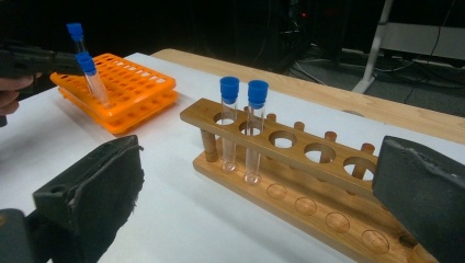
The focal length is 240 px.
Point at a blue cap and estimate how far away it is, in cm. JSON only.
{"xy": [228, 81], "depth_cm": 19.6}
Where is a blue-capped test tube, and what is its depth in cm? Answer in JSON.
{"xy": [257, 84], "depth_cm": 18.8}
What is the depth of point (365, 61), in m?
1.88
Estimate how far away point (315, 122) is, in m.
0.34
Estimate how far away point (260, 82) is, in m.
0.19
